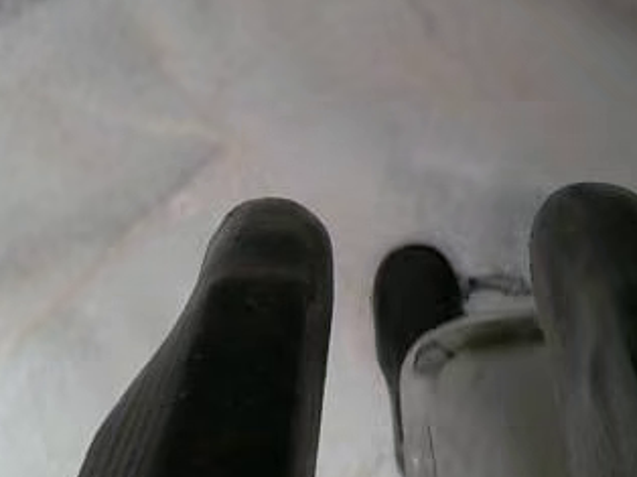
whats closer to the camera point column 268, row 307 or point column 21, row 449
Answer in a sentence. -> Of point column 268, row 307 and point column 21, row 449, the lower depth value goes to point column 268, row 307.
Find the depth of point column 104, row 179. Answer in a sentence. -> Judging by eye, point column 104, row 179 is 647 mm from the camera.
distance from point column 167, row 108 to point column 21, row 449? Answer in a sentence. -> In the real scene, point column 167, row 108 and point column 21, row 449 are separated by 288 mm, point to point.
